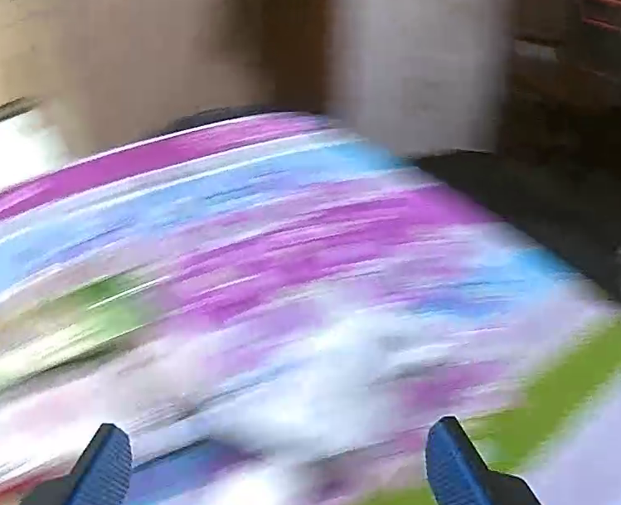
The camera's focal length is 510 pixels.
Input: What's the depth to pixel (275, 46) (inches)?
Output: 50.6
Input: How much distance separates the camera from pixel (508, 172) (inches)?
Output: 55.4
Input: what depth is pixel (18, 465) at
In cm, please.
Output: 17.0
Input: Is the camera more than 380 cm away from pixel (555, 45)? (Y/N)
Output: N
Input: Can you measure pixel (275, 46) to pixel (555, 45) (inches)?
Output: 42.1
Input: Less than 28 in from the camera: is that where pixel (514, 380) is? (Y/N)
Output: Y
